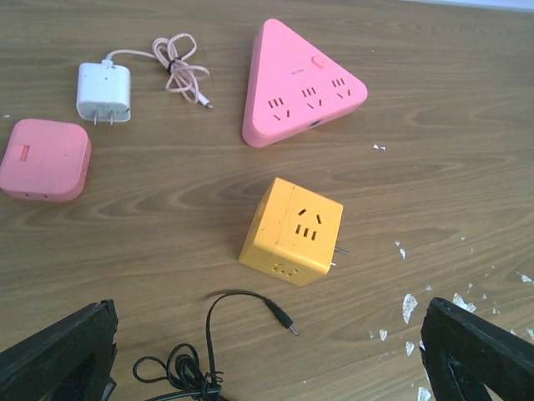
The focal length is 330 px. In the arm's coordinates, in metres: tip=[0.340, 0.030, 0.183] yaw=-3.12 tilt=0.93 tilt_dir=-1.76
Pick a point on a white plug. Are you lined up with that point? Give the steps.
White plug: pixel (104, 91)
Going straight down, the gripper lands at: (208, 346)
Offset right in the picture ~ -0.106 m
Offset up in the picture ~ 0.198 m
Picture right, in the arm's axes = (cos(yaw), sin(yaw)) = (cos(-3.12), sin(-3.12)) = (-1.000, -0.022)
Picture up, in the arm's axes = (-sin(yaw), cos(yaw)) = (0.022, -1.000)
Move = offset right * picture right + offset up * picture up = -0.106 * (-1.000, -0.022) + 0.198 * (0.022, -1.000) = (0.110, -0.196) m
Target = tip + move = (0.340, 0.030) + (0.110, -0.196) = (0.450, -0.166) m
Length of the move = sqrt(0.110**2 + (-0.196)**2) = 0.225 m
Lined up (within 0.02 m)? 0.225 >= 0.02, so no
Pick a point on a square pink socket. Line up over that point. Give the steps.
Square pink socket: pixel (44, 159)
Going straight down, the gripper lands at: (208, 346)
Offset right in the picture ~ -0.137 m
Offset up in the picture ~ 0.131 m
Picture right, in the arm's axes = (cos(yaw), sin(yaw)) = (cos(-3.12), sin(-3.12)) = (-1.000, -0.022)
Picture up, in the arm's axes = (-sin(yaw), cos(yaw)) = (0.022, -1.000)
Move = offset right * picture right + offset up * picture up = -0.137 * (-1.000, -0.022) + 0.131 * (0.022, -1.000) = (0.140, -0.128) m
Target = tip + move = (0.340, 0.030) + (0.140, -0.128) = (0.480, -0.098) m
Length of the move = sqrt(0.140**2 + (-0.128)**2) = 0.190 m
Lined up before the move (within 0.02 m)? 0.190 >= 0.02, so no
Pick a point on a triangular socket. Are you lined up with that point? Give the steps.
Triangular socket: pixel (300, 88)
Going straight down, the gripper lands at: (208, 346)
Offset right in the picture ~ 0.072 m
Offset up in the picture ~ 0.237 m
Picture right, in the arm's axes = (cos(yaw), sin(yaw)) = (cos(-3.12), sin(-3.12)) = (-1.000, -0.022)
Picture up, in the arm's axes = (-sin(yaw), cos(yaw)) = (0.022, -1.000)
Move = offset right * picture right + offset up * picture up = 0.072 * (-1.000, -0.022) + 0.237 * (0.022, -1.000) = (-0.067, -0.239) m
Target = tip + move = (0.340, 0.030) + (-0.067, -0.239) = (0.273, -0.209) m
Length of the move = sqrt((-0.067)**2 + (-0.239)**2) = 0.248 m
Lined up (within 0.02 m)? 0.248 >= 0.02, so no
